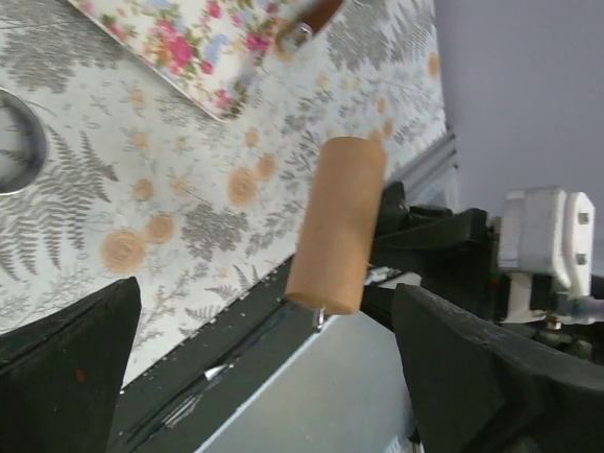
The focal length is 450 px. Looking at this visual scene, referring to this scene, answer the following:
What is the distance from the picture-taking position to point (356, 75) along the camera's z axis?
61.0 centimetres

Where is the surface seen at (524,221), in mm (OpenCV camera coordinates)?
(101, -2, 211)

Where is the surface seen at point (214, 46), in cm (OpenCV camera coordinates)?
(-8.4, -17.2, 42.7)

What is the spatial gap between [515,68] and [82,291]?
0.71m

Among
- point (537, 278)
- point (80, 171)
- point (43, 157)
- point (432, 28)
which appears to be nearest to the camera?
point (537, 278)

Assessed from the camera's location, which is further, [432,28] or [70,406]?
[432,28]

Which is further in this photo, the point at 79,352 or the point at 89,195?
the point at 89,195

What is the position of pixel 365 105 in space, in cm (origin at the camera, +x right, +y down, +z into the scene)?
(8.7, -16.7, 63.5)

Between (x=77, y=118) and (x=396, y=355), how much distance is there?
639 mm

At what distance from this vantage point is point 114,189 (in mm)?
370

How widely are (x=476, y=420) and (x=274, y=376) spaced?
1.585 feet

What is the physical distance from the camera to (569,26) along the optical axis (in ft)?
2.20

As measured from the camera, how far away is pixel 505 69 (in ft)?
2.46

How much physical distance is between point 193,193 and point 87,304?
12.90 inches

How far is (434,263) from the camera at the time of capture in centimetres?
30.0

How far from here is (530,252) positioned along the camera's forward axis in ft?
0.67

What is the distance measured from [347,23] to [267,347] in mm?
419

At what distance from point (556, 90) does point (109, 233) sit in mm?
691

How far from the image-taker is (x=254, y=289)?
507 millimetres

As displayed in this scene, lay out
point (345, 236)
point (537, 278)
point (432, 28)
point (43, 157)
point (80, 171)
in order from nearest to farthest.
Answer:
point (537, 278) → point (345, 236) → point (43, 157) → point (80, 171) → point (432, 28)

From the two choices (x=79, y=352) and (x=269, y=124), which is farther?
(x=269, y=124)

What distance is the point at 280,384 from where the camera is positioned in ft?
1.82

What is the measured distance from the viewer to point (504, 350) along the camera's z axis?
0.291ft
